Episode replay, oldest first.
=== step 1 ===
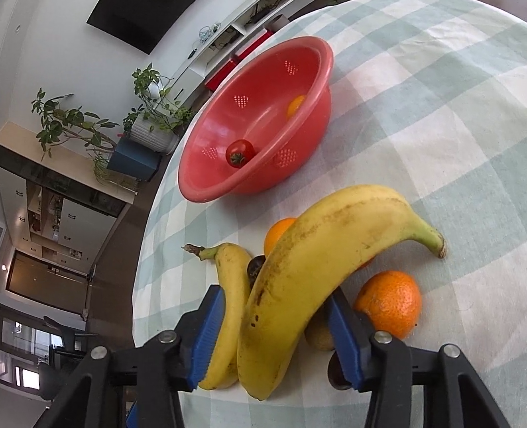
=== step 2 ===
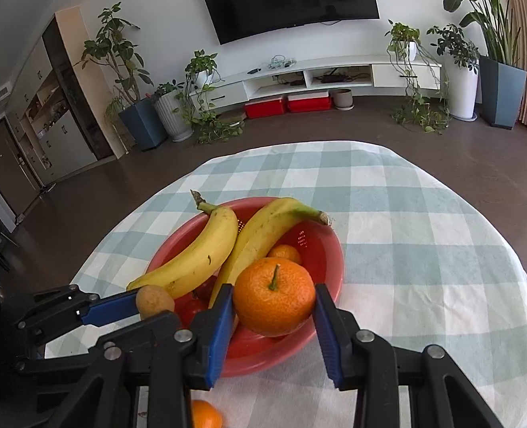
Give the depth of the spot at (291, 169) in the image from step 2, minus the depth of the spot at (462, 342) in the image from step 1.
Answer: 0.335 m
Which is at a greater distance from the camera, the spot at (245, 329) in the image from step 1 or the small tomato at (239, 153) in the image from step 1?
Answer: the small tomato at (239, 153) in the image from step 1
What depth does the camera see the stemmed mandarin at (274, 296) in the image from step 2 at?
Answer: 0.099 m
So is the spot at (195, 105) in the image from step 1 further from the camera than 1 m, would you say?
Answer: yes
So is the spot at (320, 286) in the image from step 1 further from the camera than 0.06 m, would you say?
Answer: yes
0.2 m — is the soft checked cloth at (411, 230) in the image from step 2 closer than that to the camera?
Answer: no
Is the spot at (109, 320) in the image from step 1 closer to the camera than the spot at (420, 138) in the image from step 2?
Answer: no
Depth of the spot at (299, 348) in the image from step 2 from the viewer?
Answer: 0.144 m
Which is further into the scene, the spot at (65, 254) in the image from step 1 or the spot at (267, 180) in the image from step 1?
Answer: the spot at (65, 254) in the image from step 1
